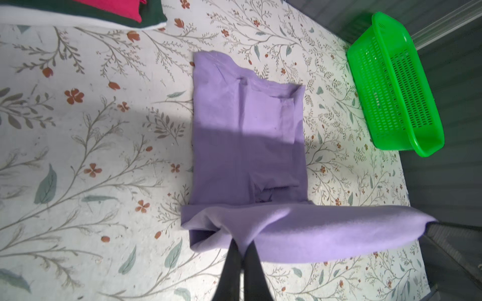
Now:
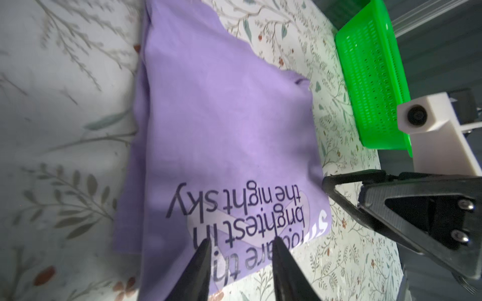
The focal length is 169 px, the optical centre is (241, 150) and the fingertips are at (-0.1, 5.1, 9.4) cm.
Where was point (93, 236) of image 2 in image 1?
[166, 140]
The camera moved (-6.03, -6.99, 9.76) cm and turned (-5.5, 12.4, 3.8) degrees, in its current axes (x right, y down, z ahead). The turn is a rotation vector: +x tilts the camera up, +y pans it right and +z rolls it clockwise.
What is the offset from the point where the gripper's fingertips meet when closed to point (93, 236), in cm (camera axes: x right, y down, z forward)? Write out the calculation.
In image 1: (166, 140)
Lens distortion: small
Without the rotation = (166, 140) rotated by (5.5, -12.4, -3.8) degrees = (114, 128)
Shift in y = 128 - 236 = -108 px
Pixels from centre = 128 - 150 = -22 px
Depth = (focal length * move down - pixels from centre * move ahead) / shift = (169 * (-6.99) - (-22) * 9.76) / (-108) = (-1181.31 - (-214.72)) / (-108) = -966.59 / (-108) = 8.9 cm
Right of the camera: about -7.8 cm
Down from the camera: about 4.3 cm
From the fingertips = (right, down, depth) - fingertips = (-7.8, 4.3, 8.9) - (-0.1, 5.1, 9.4) = (-7.7, -0.8, -0.5) cm
Is that point where the fingertips would close? no
